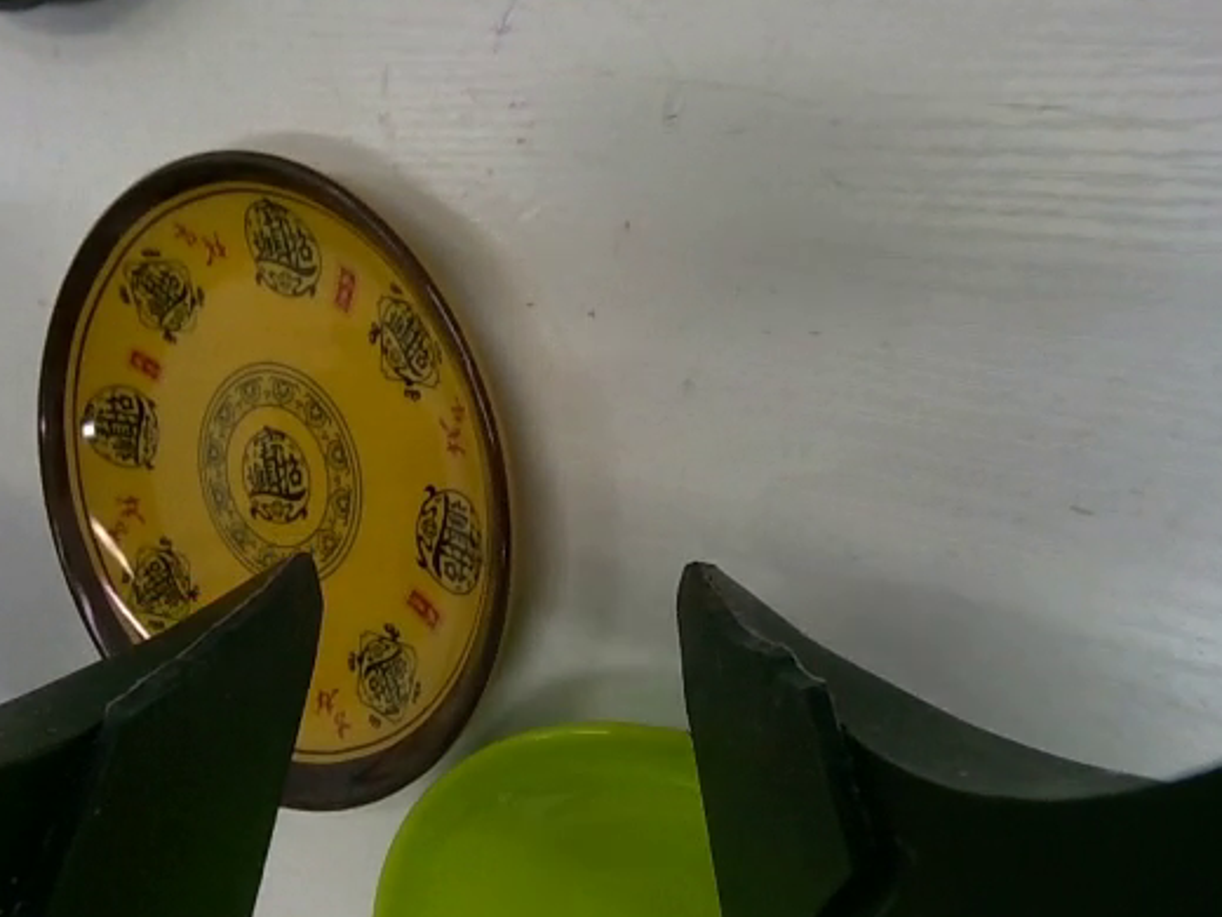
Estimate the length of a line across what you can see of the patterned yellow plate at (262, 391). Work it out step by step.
True span ≈ 14.9 cm
Edges: (194, 159), (355, 803)
Apparent span = √((355 - 194)² + (803 - 159)²) = 664 px
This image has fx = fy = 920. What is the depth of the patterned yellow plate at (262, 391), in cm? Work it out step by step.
Distance from the camera = focal length × true span / apparent span = 920 × 14.9 / 664 = 20.6 cm
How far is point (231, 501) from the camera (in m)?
0.233
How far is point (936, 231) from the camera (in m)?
0.143
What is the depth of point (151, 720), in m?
0.084
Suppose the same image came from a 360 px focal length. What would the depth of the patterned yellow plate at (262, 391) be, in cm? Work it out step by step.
Distance from the camera = focal length × true span / apparent span = 360 × 14.9 / 664 = 8.1 cm
